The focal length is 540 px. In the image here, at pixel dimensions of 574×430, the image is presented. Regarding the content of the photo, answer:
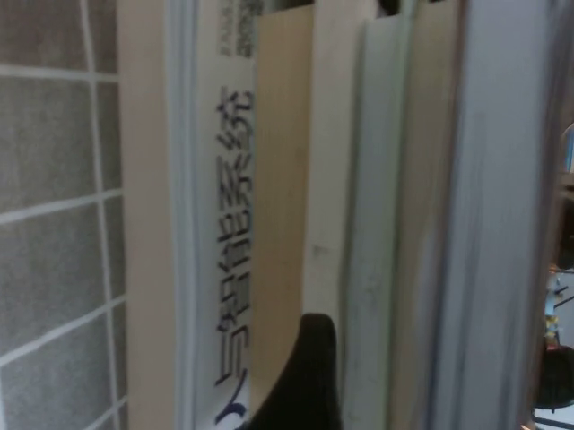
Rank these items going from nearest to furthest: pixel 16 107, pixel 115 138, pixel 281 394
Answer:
pixel 281 394, pixel 16 107, pixel 115 138

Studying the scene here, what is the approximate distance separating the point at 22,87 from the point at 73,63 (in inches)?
0.88

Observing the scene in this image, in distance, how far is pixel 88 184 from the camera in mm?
186

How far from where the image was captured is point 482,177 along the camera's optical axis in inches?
4.59

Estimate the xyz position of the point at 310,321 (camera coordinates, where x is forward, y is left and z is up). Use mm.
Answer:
(108, -5, -20)

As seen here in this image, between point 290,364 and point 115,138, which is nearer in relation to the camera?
point 290,364

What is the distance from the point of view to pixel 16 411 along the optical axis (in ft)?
0.543

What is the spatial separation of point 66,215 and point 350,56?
10.3 centimetres

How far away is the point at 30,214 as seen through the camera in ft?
0.542

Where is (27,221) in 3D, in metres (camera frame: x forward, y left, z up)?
(0.164, 0.077, 0.000)

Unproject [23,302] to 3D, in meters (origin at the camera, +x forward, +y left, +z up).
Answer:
(0.165, 0.078, -0.024)

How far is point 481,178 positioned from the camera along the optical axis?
11.7 cm

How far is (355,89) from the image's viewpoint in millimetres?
154

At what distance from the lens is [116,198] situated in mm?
197

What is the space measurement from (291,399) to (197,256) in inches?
3.96

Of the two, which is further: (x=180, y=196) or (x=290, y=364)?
(x=180, y=196)

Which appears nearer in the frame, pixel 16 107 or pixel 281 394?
pixel 281 394

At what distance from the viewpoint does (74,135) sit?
18.0 cm

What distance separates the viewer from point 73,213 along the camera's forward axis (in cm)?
18.1

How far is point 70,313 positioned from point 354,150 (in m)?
0.108

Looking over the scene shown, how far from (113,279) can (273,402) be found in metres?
0.135

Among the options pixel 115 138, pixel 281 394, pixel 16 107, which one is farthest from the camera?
pixel 115 138
